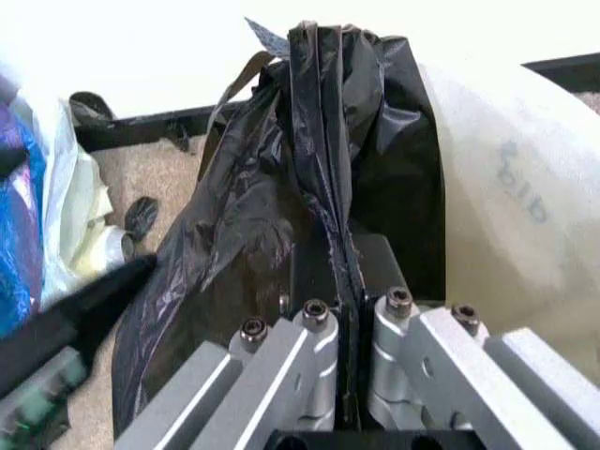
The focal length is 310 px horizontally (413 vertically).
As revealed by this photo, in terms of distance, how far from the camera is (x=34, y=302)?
0.430 metres

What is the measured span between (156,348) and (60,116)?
0.528m

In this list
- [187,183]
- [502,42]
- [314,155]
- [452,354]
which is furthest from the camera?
[187,183]

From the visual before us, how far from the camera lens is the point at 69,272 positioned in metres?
0.454

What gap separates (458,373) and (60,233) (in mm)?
551

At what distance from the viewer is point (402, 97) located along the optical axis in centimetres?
17.2

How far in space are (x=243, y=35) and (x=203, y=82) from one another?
0.105m

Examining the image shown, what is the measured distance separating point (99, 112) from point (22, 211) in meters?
0.195

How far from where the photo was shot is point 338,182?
12.3cm

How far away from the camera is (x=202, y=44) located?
1.431 ft

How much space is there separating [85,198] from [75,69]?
0.155m

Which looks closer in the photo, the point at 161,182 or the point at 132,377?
the point at 132,377

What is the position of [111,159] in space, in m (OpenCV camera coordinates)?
(-0.368, -0.098, 0.599)

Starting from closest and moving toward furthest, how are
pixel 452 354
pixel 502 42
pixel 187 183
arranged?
pixel 452 354 < pixel 502 42 < pixel 187 183

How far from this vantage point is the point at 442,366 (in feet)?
0.240

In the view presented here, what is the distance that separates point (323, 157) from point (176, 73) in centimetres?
43.6

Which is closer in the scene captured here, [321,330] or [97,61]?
[321,330]

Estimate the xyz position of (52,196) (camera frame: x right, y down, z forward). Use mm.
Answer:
(-371, -34, 460)

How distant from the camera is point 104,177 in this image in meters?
0.591

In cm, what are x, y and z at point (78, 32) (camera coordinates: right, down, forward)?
(-31.5, -20.8, 43.5)

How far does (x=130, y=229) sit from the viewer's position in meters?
0.537

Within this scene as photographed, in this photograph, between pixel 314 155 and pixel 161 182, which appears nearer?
pixel 314 155

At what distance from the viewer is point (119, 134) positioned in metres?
0.584
